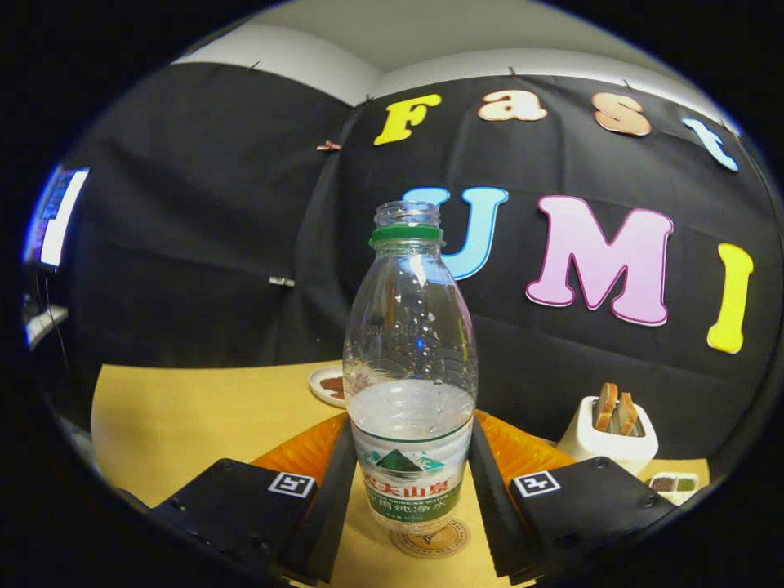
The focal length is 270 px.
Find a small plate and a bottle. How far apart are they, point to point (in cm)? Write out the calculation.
Small plate: pixel (327, 372), depth ≈ 61.9 cm
Bottle: pixel (410, 345), depth ≈ 9.9 cm
Gap in the image plane ≈ 27.8 cm
Depth gap = 61.9 − 9.9 = 52.0 cm
Distance = √(gap in the image plane² + depth gap²) = √(27.8² + 52.0²) = 59.0 cm
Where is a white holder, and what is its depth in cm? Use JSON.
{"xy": [588, 443], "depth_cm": 19.8}
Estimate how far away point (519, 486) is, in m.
0.062
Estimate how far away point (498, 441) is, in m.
0.104
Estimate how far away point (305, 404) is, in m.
0.469
